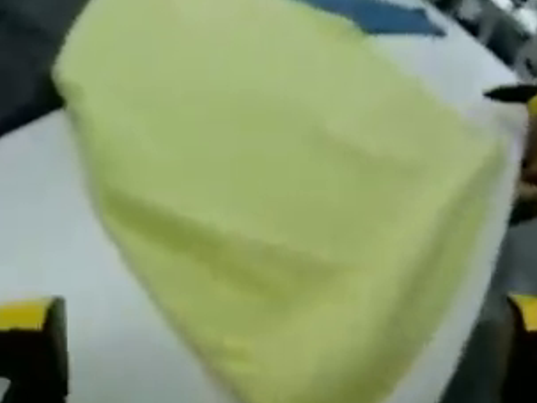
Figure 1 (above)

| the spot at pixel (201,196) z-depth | 19.3 cm. |
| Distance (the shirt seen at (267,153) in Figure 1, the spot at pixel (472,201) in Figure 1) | 18.8 cm. |
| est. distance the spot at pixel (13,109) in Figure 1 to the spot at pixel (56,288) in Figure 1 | 10.9 cm. |
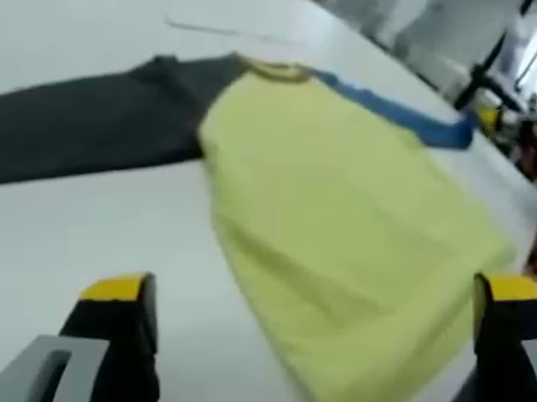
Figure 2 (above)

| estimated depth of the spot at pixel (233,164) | 24.4 cm. |
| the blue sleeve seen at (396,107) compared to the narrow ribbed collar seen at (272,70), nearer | The narrow ribbed collar. |
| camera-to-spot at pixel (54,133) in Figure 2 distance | 19.6 cm. |
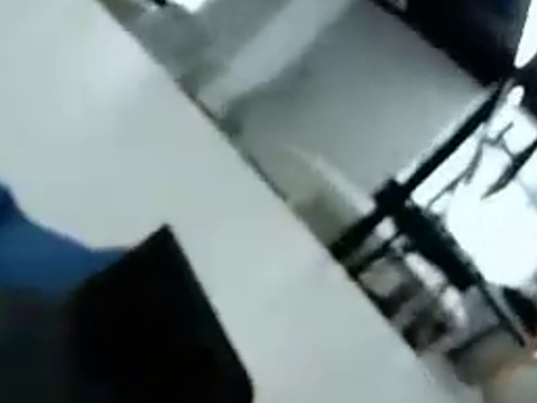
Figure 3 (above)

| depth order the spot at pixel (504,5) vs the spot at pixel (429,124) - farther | The spot at pixel (429,124). |
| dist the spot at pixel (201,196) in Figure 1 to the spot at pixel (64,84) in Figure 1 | 10.9 cm. |
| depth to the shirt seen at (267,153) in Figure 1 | 23.0 cm. |
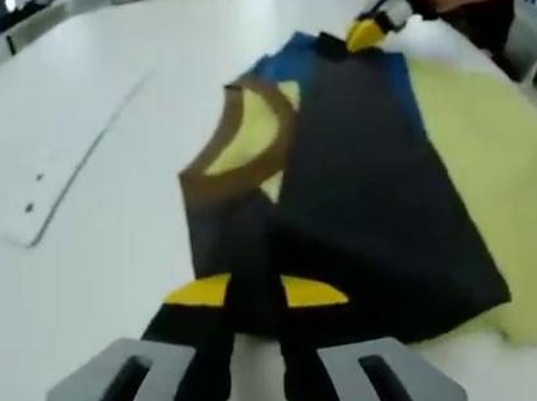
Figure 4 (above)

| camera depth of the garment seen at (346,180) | 17.0 cm. |
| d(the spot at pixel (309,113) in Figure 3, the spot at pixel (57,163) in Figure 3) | 449.0 cm. |
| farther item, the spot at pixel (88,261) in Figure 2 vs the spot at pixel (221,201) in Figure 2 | The spot at pixel (221,201) in Figure 2. |
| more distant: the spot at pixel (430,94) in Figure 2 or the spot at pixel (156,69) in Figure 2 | The spot at pixel (430,94) in Figure 2. |
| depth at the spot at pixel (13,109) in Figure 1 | 17.6 cm. |
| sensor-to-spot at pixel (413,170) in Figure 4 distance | 17.3 cm. |
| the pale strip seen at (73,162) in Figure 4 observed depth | 18.6 cm. |
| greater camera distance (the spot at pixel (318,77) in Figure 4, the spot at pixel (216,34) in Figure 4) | The spot at pixel (216,34) in Figure 4. |
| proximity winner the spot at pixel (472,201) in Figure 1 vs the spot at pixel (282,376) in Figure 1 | The spot at pixel (282,376) in Figure 1. |
